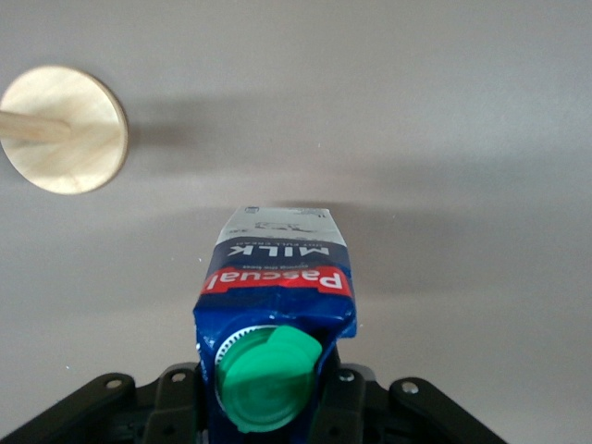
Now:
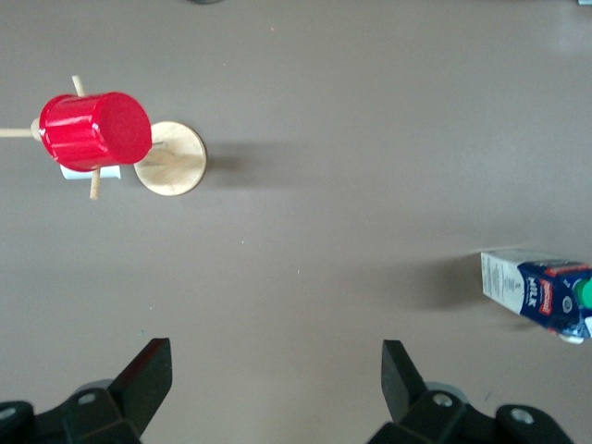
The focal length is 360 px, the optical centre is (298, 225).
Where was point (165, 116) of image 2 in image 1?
[46, 57]
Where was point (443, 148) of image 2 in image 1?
[510, 93]
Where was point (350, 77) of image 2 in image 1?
out of view
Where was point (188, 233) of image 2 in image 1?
[111, 251]
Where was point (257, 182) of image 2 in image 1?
[215, 164]
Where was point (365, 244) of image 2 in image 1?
[391, 251]
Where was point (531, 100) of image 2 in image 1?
out of view
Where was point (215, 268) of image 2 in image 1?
[161, 302]
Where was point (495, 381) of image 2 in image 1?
[576, 427]
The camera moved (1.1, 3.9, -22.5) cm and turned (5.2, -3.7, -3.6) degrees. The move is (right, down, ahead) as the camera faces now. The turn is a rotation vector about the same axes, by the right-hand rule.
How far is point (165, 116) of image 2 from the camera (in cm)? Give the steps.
Same point in image 1: (46, 57)
Lens distortion: small
Corrected for the turn = (46, 57) rotated by (-5.2, 3.7, 3.6) degrees = (97, 88)
Disparity in x = 97 − 165 = -68 px
Pixels from centre = 97 − 298 = -201 px
Depth = (focal length × move right − pixels from centre × move ahead) / disparity = (360 × 1.1 − (-201) × (-22.5)) / (-68) = (396 − 4522.5) / (-68) = -4126.5 / (-68) = 60.7 cm
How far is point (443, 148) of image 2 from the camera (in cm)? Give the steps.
Same point in image 1: (510, 93)
Lens distortion: small
Corrected for the turn = (510, 93) rotated by (-5.2, 3.7, 3.6) degrees = (543, 139)
Disparity in x = 543 − 443 = 100 px
Pixels from centre = 543 − 298 = 245 px
Depth = (focal length × move right − pixels from centre × move ahead) / disparity = (360 × 1.1 − 245 × (-22.5)) / 100 = (396 − (-5512.5)) / 100 = 5908.5 / 100 = 59.1 cm
